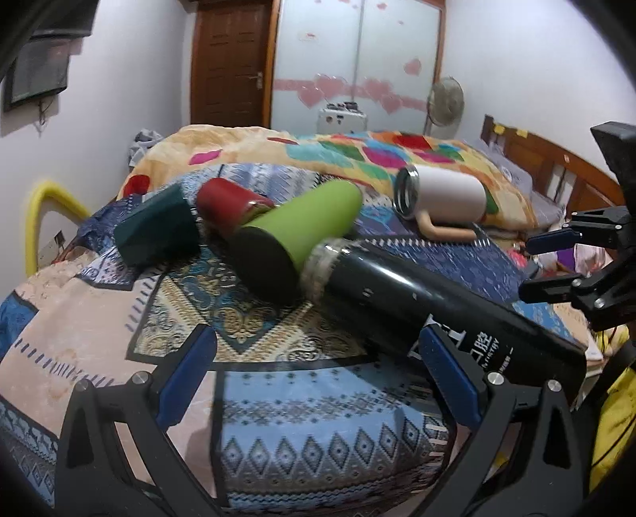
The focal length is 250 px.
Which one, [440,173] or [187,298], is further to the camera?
[440,173]

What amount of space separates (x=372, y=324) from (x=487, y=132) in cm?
183.6

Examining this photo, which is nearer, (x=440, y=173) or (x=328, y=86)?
(x=440, y=173)

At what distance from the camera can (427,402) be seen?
12.5 centimetres

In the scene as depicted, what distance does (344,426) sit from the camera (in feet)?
0.37

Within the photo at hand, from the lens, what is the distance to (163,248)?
0.21m

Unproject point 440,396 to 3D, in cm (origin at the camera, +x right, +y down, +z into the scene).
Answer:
(8.1, 9.3, 12.8)

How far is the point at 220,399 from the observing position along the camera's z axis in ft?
0.40

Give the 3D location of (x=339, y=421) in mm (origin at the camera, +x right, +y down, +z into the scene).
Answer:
(12, 95, 116)

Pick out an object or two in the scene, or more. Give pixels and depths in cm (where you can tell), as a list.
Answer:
- black flask (429, 302): 12.1 cm
- wooden headboard (556, 167)
- red cup (226, 206): 22.7 cm
- dark green cup (159, 230): 19.7 cm
- yellow hoop (43, 206)
- colourful quilt (357, 151): 74.6 cm

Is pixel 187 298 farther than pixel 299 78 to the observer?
No

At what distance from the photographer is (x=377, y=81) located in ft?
5.55

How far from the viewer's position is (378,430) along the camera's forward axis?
111 mm

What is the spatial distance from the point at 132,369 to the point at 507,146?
1.84 meters

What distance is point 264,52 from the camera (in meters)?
1.82

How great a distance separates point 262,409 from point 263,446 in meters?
0.02

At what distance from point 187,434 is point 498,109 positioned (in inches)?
78.95

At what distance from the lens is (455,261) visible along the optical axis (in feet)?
0.87
